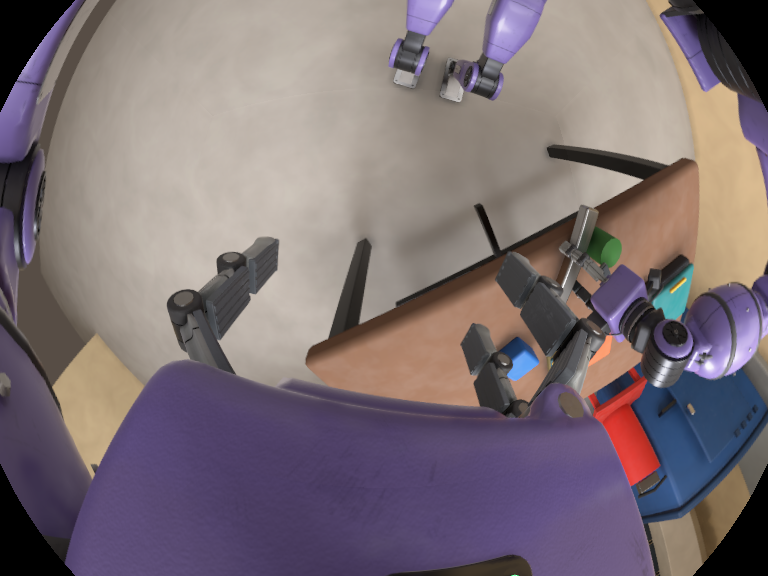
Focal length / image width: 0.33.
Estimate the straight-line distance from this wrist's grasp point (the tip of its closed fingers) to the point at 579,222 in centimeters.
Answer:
40.6

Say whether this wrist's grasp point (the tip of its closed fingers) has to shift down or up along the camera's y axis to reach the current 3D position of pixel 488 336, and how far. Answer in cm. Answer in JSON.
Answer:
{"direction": "down", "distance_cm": 3.7}

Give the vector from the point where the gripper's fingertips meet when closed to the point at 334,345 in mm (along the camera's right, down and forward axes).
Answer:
(-108, 131, 390)

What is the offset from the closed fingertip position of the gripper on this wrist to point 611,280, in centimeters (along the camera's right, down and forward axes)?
(32.6, -0.5, 11.5)

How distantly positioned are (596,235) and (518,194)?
0.872m

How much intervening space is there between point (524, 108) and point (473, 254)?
0.800 meters

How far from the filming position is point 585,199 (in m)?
1.046

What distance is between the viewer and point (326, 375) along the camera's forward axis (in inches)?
22.16

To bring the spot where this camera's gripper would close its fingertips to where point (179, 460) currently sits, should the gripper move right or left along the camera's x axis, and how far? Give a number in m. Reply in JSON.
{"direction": "left", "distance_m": 0.023}

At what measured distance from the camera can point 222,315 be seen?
8.6 centimetres

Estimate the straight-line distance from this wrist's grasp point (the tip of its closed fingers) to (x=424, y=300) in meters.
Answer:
0.352

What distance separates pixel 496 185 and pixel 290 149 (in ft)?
3.213

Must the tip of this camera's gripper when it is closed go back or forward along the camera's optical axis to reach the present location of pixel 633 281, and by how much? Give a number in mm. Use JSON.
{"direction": "forward", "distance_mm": 80}

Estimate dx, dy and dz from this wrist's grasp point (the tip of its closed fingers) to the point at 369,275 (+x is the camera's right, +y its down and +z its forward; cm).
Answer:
(-7.7, -6.0, 118.5)

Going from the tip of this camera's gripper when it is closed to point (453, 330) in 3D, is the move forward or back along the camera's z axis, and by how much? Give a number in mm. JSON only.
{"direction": "forward", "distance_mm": 336}

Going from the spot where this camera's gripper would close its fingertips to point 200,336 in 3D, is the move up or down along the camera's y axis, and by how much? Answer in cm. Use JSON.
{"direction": "down", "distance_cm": 2.1}

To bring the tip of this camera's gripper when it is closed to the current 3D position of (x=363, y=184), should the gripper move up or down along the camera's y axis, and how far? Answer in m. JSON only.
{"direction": "up", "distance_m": 0.465}

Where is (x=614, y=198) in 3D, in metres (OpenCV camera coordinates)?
(0.498, -0.193, 0.364)

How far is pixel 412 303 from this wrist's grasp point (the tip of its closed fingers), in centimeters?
36.2

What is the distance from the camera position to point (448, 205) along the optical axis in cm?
112.9
